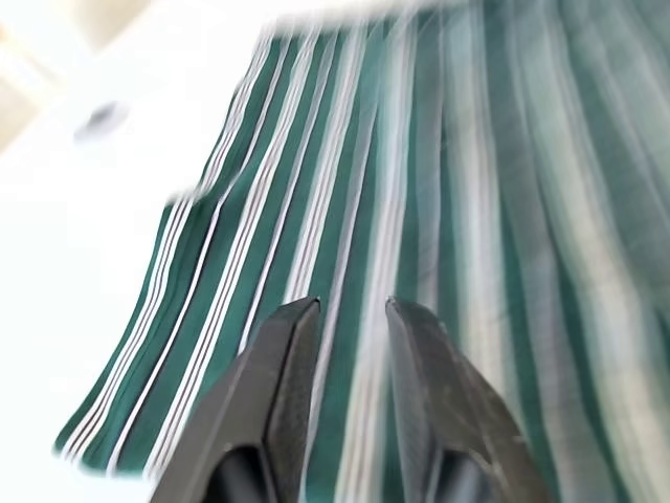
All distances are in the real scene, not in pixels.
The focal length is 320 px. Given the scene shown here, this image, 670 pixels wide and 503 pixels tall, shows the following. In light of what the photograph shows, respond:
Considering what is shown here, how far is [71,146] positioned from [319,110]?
259mm

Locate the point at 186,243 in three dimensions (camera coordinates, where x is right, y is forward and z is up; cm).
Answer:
(-9.1, 18.6, 1.8)

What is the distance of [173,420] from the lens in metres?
0.138

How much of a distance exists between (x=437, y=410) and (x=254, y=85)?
29.0 cm

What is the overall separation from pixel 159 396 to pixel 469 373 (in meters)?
0.142

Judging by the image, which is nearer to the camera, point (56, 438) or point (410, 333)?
point (410, 333)

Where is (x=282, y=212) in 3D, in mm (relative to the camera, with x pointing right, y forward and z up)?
(-36, 185, 36)

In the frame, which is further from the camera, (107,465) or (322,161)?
(322,161)

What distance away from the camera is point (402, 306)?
74 millimetres

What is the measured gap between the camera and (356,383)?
129mm

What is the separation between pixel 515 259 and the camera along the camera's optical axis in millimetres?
136

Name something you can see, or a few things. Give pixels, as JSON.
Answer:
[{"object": "cloth", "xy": [351, 307]}]

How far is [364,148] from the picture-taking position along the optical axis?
19.3cm

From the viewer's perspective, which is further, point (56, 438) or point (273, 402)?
point (56, 438)

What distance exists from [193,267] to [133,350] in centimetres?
5.1

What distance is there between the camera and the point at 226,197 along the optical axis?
20.0 cm

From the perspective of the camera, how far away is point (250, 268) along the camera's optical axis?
0.171 meters

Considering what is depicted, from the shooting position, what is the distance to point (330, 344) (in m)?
0.141
